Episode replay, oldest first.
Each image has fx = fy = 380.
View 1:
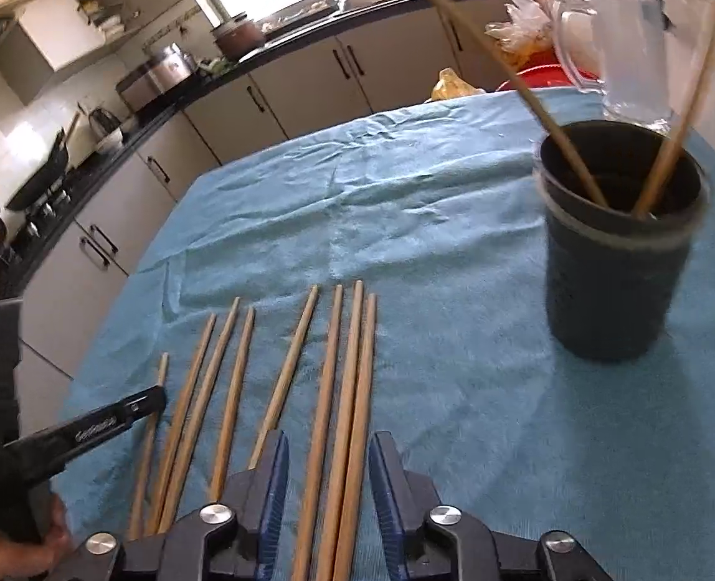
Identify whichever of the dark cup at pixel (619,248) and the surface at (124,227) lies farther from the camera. the surface at (124,227)
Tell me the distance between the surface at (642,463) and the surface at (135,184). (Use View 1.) 142.1 cm
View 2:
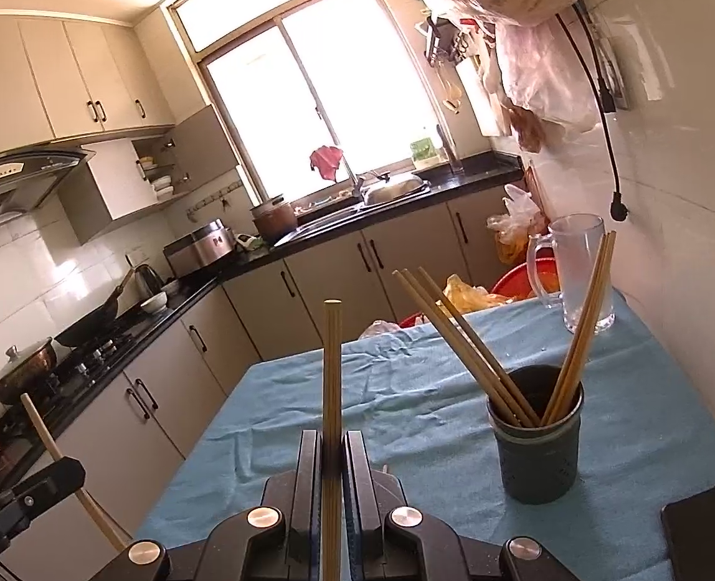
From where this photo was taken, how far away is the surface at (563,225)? 47.1 cm
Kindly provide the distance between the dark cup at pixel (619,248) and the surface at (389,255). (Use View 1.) 18.0 cm
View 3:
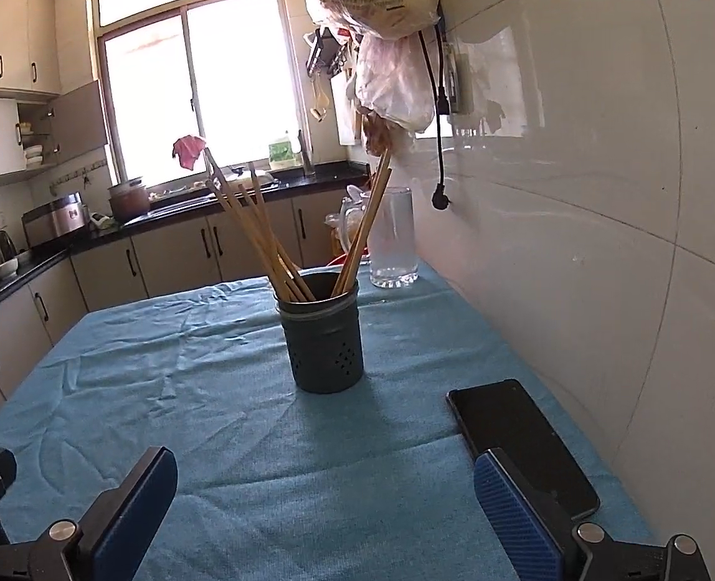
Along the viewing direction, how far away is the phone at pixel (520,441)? 26.6 cm
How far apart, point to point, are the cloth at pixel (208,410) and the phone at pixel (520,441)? 29.3 cm
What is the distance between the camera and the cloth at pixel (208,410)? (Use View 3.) 35.1 cm
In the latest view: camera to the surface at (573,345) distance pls 45.5 cm
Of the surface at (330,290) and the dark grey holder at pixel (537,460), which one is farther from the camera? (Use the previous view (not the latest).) the surface at (330,290)
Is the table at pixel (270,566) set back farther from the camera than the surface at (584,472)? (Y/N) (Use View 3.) N
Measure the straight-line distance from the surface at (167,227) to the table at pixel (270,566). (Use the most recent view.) 157.2 cm
